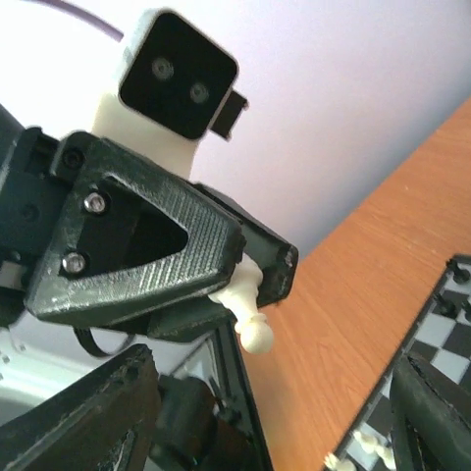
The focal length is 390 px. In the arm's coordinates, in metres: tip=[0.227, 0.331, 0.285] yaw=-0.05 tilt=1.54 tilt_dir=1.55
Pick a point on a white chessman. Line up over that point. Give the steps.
White chessman: pixel (369, 442)
Going straight down, the gripper lands at: (278, 364)
Gap right in the image ≈ -0.108 m, ignoring height (the point only appears right of the landing spot because of the viewpoint)
Gap up in the image ≈ 0.137 m, ignoring height (the point only appears below the landing spot because of the viewpoint)
Image right, in the arm's axes = (cos(yaw), sin(yaw)) = (cos(-0.05), sin(-0.05)) = (0.999, -0.050)
Image up, in the arm's axes = (-sin(yaw), cos(yaw)) = (0.050, 0.999)
Move = gap right × image right + gap up × image up = -0.108 × (0.999, -0.050) + 0.137 × (0.050, 0.999) = (-0.101, 0.142) m
Target = tip + move = (0.227, 0.331) + (-0.101, 0.142) = (0.126, 0.473) m
Length of the move = √((-0.101)² + 0.142²) = 0.174 m
Lined up already (within 0.02 m)? 0.174 ≥ 0.02, so no
